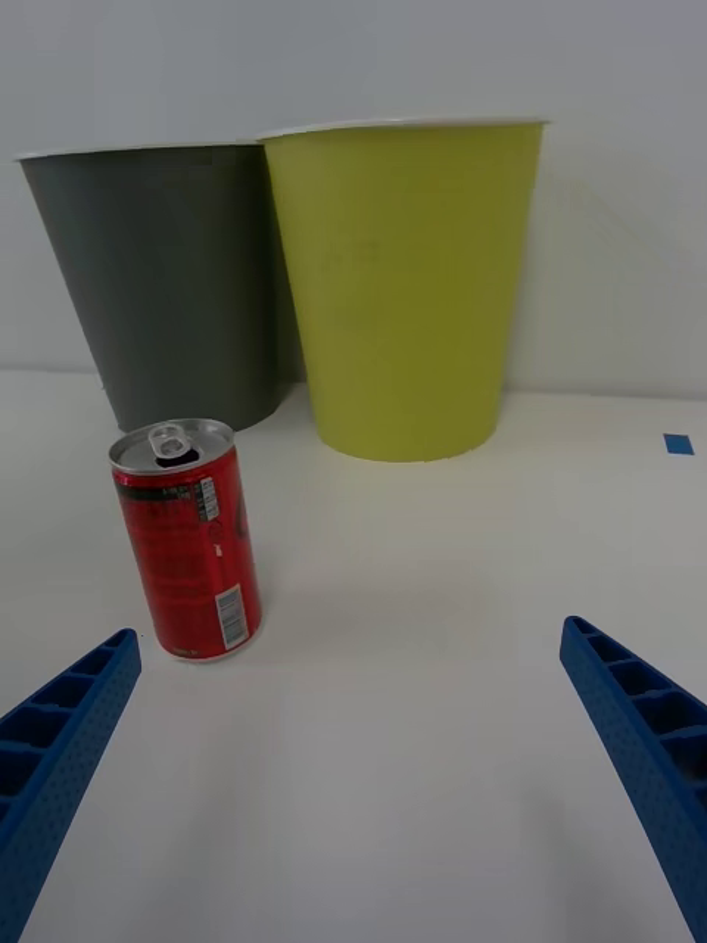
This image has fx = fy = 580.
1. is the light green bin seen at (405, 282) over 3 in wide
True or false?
true
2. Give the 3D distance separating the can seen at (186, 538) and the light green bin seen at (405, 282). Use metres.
It comes to 0.231 m.
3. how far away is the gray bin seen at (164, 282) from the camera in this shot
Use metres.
0.436 m.
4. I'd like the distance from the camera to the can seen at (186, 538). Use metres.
The camera is 0.237 m from the can seen at (186, 538).
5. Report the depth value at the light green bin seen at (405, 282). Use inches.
Around 14.8 in.
